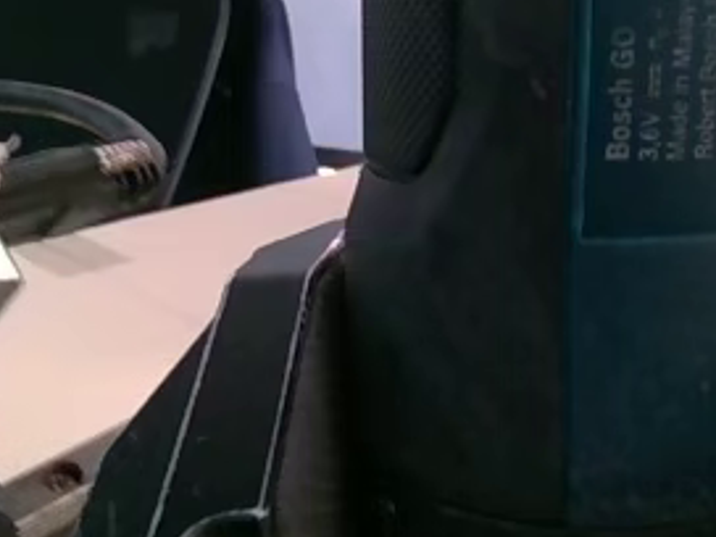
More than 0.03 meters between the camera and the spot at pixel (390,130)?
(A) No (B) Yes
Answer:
B
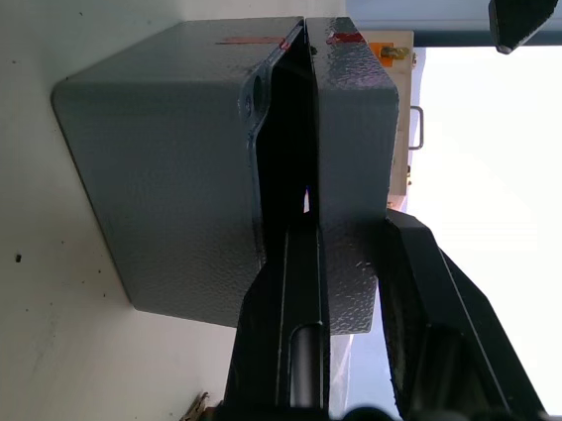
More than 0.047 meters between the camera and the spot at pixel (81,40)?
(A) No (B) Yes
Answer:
B
